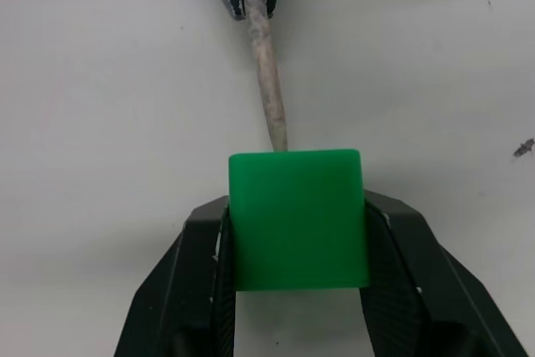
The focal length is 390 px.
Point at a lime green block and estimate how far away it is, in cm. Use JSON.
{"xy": [296, 201], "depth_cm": 8.1}
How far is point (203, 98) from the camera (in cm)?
11.7
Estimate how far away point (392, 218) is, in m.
0.074
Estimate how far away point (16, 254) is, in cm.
11.1
